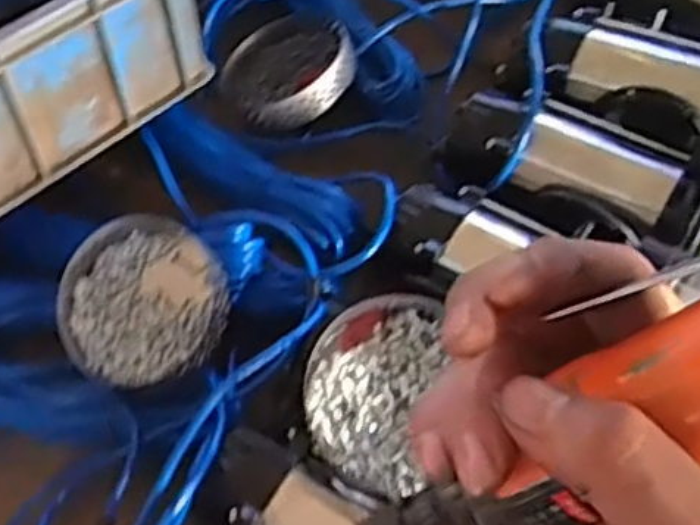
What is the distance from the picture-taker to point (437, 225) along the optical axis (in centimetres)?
75.7

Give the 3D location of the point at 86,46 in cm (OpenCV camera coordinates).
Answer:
(-22.0, -18.0, 73.5)

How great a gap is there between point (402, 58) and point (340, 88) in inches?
3.25

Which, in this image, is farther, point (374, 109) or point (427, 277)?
point (374, 109)

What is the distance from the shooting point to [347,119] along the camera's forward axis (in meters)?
0.907

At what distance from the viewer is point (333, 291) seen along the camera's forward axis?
777 millimetres

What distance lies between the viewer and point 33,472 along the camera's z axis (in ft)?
2.312

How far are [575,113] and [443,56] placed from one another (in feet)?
0.549

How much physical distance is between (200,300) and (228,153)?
0.606 ft

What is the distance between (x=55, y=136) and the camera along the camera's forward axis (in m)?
0.758

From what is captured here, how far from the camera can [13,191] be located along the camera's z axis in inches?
29.44

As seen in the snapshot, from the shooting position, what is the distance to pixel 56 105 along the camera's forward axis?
2.442 ft

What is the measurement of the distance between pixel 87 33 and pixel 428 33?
0.362 m

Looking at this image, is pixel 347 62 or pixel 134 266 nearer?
pixel 134 266

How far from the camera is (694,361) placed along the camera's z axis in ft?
0.697

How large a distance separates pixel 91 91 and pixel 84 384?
0.829 ft

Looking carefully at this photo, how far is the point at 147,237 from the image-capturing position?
2.474 ft

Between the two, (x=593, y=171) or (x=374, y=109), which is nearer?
(x=593, y=171)

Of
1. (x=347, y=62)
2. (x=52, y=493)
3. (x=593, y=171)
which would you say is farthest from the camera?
(x=347, y=62)

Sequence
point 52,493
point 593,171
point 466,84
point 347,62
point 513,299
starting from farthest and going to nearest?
point 466,84, point 347,62, point 593,171, point 52,493, point 513,299

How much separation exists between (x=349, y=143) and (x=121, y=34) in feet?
0.818

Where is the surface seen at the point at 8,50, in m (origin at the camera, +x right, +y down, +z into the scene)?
(-0.263, -0.163, 0.675)

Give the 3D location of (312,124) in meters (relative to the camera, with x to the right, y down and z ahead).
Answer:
(-0.039, -0.140, 0.911)
